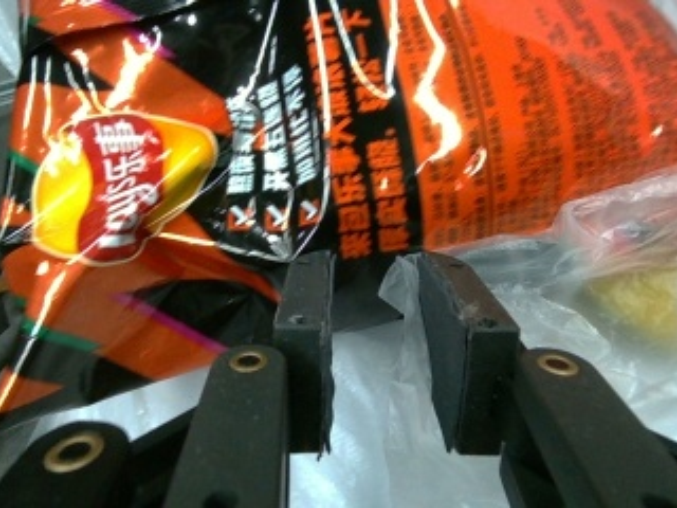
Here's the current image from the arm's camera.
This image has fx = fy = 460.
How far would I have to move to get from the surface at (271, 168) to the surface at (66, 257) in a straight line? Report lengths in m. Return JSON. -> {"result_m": 0.052}
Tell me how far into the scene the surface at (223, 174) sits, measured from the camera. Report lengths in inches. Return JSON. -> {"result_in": 4.4}
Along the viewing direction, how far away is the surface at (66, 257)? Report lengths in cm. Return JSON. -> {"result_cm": 10.6}
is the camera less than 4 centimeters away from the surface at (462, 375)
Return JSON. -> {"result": false}
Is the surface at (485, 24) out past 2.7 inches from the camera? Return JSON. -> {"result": true}
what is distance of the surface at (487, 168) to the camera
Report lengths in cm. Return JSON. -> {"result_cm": 10.9}
